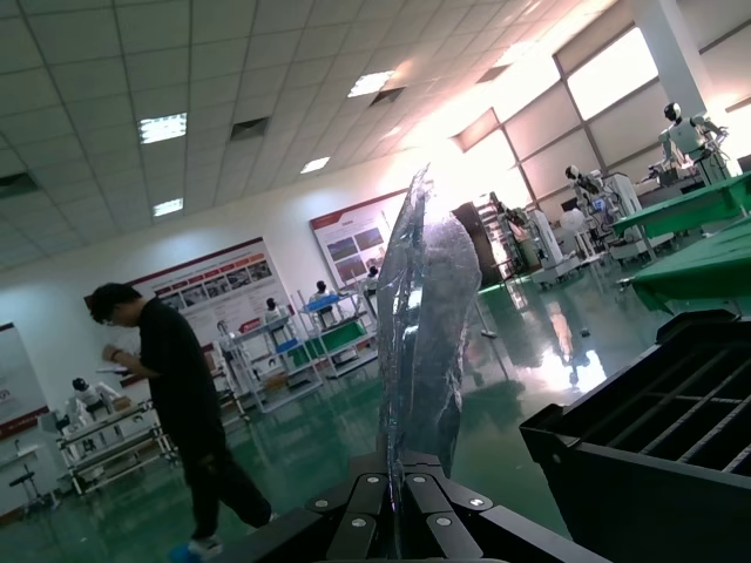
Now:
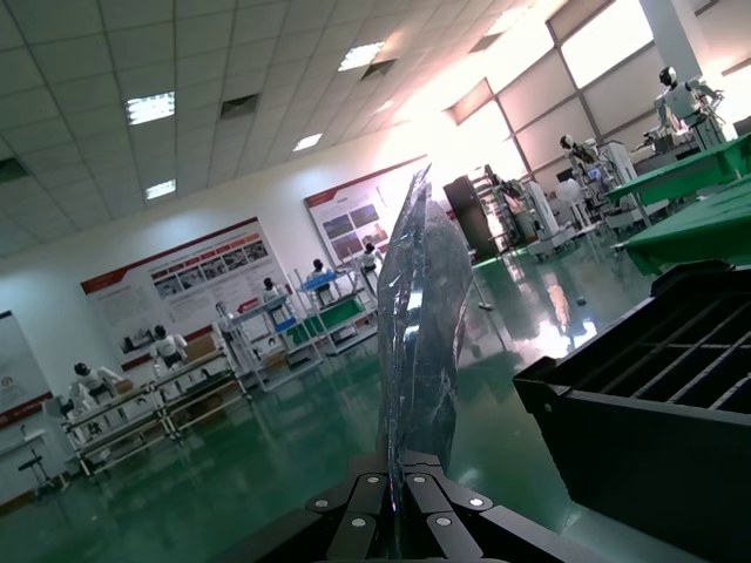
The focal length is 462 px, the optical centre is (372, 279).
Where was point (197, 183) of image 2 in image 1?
[204, 202]
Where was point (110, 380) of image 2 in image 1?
[108, 396]
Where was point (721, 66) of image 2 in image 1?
[724, 102]
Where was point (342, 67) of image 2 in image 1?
[351, 93]
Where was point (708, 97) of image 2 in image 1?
[712, 133]
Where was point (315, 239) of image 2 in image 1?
[319, 261]
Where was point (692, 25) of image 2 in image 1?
[696, 62]
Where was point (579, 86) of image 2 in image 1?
[584, 118]
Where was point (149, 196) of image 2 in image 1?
[157, 213]
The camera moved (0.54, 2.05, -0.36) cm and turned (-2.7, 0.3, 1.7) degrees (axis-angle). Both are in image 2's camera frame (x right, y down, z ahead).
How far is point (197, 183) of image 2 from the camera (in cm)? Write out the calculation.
In image 1: (204, 202)
Lens distortion: small
Corrected for the turn = (204, 202) rotated by (2.7, -0.3, -1.7) degrees = (197, 184)
Disparity in y = 184 − 183 = 1 px, too small to triangulate
Depth ≈ 779.8 cm
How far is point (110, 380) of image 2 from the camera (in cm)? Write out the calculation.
In image 1: (108, 396)
Lens distortion: small
Corrected for the turn = (108, 396) rotated by (2.7, -0.3, -1.7) degrees = (111, 381)
Disparity in x = 111 − 110 = 1 px, too small to triangulate
Depth ≈ 657.9 cm
